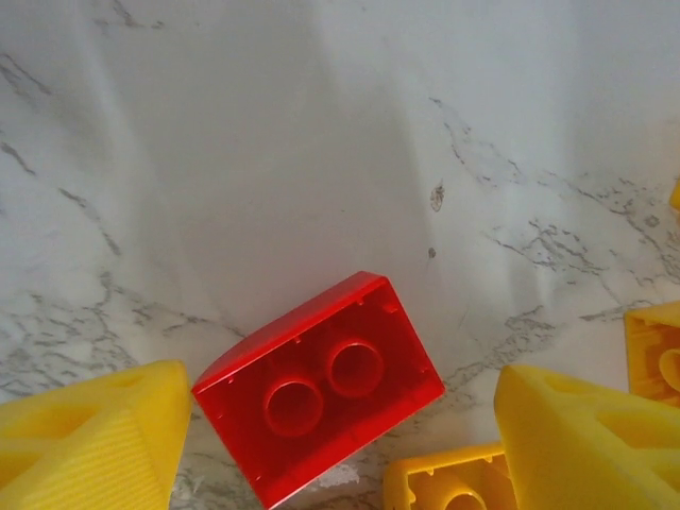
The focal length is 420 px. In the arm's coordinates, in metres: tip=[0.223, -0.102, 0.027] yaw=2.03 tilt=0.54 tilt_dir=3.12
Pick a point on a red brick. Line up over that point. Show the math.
Red brick: at (319, 402)
Spot straight below the gripper: (342, 382)
Gap right in the picture ≈ -0.007 m
Gap up in the picture ≈ -0.002 m
Picture right, in the arm's axes = (cos(yaw), sin(yaw)) = (cos(2.03), sin(2.03)) = (-0.443, 0.896)
Picture up, in the arm's axes = (-sin(yaw), cos(yaw)) = (-0.896, -0.443)
Move = gap right · picture right + gap up · picture up = -0.007 · (-0.443, 0.896) + (-0.002) · (-0.896, -0.443) = (0.005, -0.005) m
New position = tip + move = (0.223, -0.102) + (0.005, -0.005) = (0.228, -0.107) m
Distance to move = √(0.005² + (-0.005)²) = 0.007 m
Already lined up (within 0.02 m)? 0.007 < 0.02, so yes
